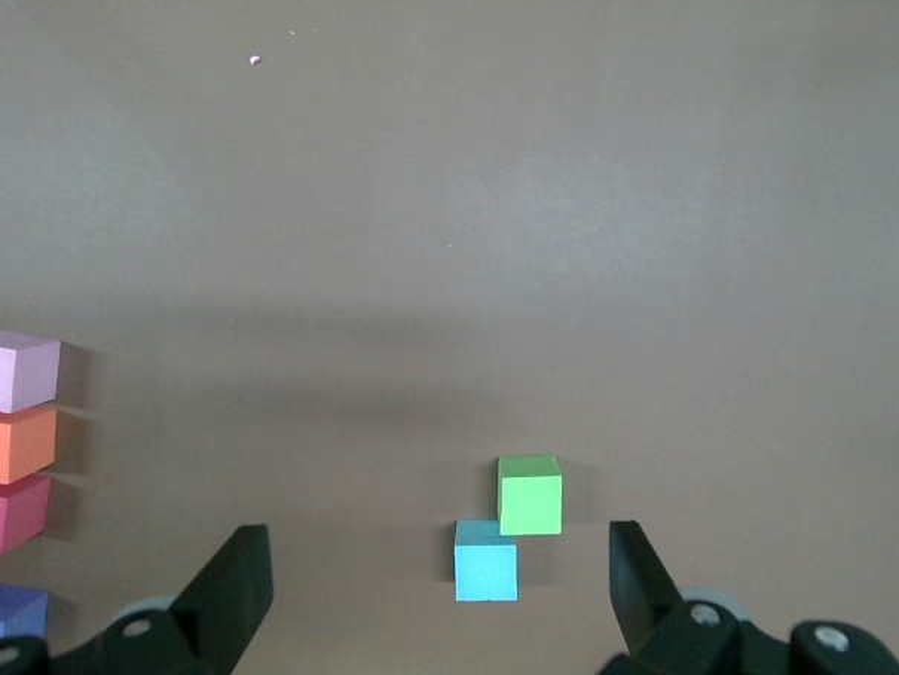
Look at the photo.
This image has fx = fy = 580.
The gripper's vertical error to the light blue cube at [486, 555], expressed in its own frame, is 218 millimeters down.
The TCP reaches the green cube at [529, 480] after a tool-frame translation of 64 millimeters to the right, 141 millimeters down and 379 millimeters forward.
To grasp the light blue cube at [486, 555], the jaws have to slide right.
